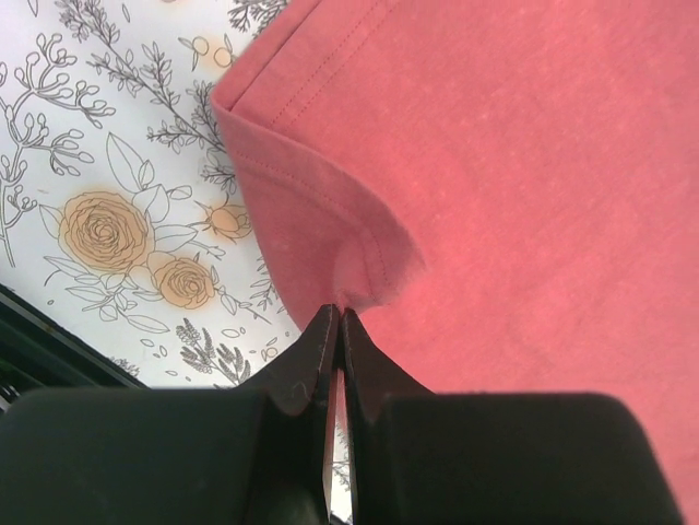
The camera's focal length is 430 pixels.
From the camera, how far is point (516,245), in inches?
Point (516,245) sits about 8.3 in away.

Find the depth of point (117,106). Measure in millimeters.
Close to 170 mm.

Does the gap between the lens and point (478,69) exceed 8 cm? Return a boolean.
True

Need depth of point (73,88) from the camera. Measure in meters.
Looks like 0.166 m.

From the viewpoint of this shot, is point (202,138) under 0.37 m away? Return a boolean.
True

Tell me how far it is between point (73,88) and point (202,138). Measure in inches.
About 2.0 in, straight-line.

